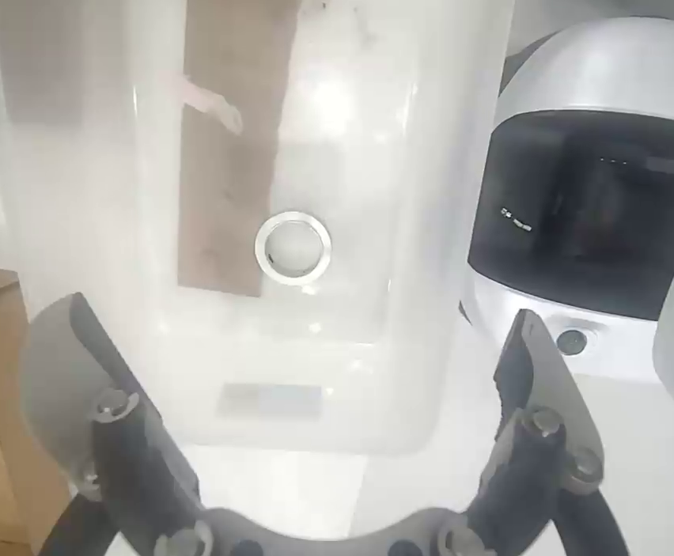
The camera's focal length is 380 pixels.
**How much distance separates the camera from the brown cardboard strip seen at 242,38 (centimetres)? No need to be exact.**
22

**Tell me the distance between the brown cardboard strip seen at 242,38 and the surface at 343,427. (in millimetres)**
237

